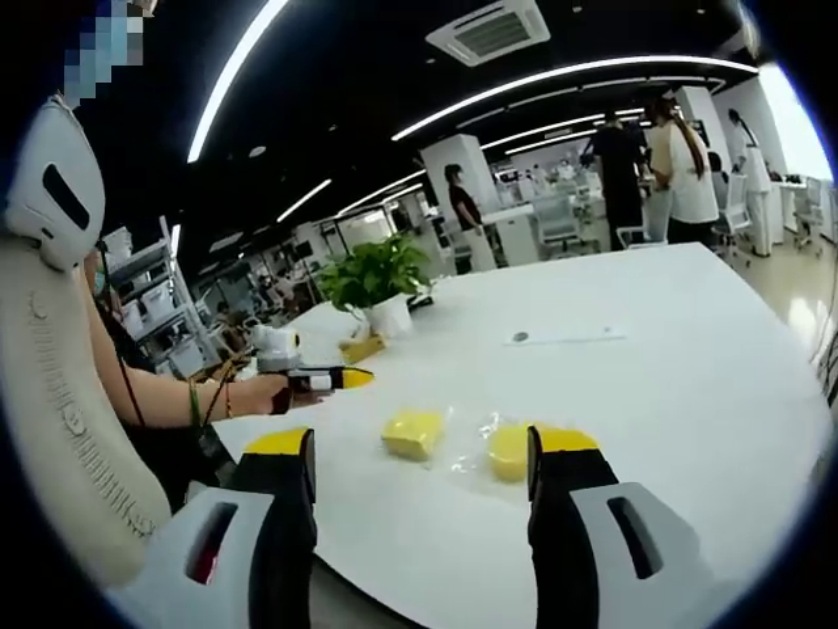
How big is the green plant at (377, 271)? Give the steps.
Real span ≈ 37.0 cm
Opposite edges: (321, 289), (426, 257)
Span in pixels = sqrt((426 - 321)^2 + (289 - 257)^2) = 110 px
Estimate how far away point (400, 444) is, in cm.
41.4
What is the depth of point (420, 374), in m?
0.65
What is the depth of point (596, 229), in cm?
261.8
